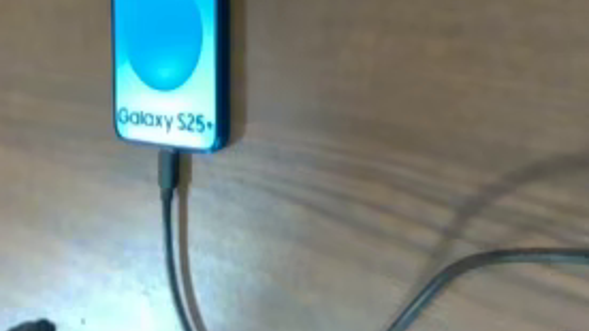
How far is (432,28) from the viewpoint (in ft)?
0.86

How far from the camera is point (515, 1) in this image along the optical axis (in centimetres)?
24.4

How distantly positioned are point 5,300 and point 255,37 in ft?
0.89

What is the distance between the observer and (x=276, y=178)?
31.9 centimetres

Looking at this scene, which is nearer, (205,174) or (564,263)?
(564,263)

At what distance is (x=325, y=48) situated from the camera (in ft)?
0.96

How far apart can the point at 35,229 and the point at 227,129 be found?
0.18 metres

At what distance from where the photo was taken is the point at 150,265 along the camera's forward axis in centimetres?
37.7

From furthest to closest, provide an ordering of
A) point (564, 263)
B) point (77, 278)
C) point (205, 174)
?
point (77, 278) → point (205, 174) → point (564, 263)

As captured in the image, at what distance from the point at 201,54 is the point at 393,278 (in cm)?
13.4

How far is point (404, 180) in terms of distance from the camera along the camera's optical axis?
0.28 m

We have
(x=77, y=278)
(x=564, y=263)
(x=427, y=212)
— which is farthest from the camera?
(x=77, y=278)

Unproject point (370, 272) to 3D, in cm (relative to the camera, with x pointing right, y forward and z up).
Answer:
(3.2, 29.5, -4.4)

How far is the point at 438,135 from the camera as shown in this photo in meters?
0.27

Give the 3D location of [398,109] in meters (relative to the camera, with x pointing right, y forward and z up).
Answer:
(0.042, 0.277, 0.023)

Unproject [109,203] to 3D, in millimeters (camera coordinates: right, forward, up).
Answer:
(-103, 390, -21)

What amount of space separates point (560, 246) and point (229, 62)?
167mm

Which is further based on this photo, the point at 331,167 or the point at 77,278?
the point at 77,278

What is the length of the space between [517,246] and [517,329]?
0.03 m

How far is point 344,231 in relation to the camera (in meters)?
0.30

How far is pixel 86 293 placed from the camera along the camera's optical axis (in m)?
0.41

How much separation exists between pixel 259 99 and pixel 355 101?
0.170 feet
